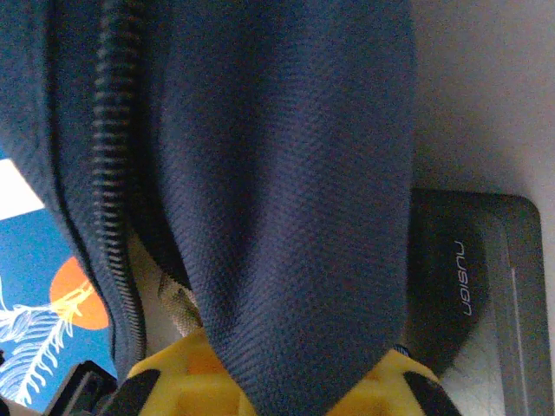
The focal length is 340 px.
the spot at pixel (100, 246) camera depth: 70 millimetres.
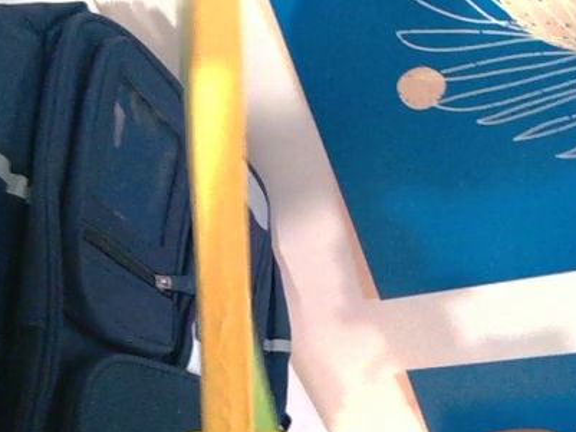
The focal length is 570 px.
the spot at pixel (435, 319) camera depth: 625 millimetres.
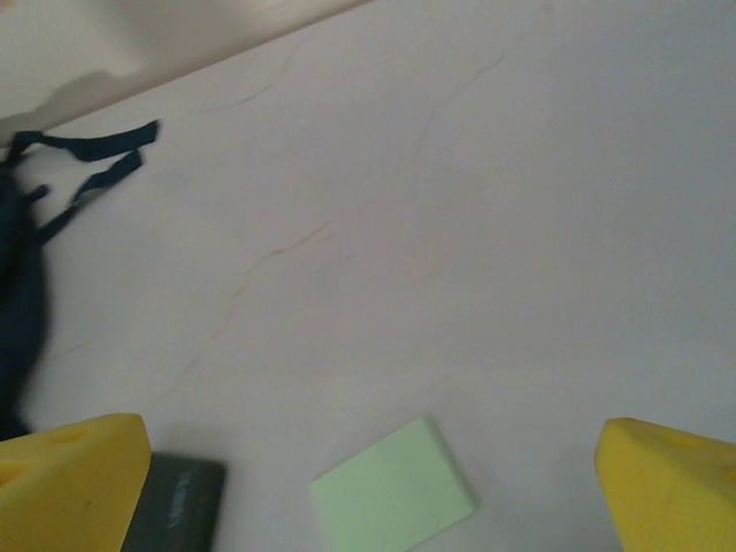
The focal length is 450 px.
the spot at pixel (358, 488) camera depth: 240 millimetres.
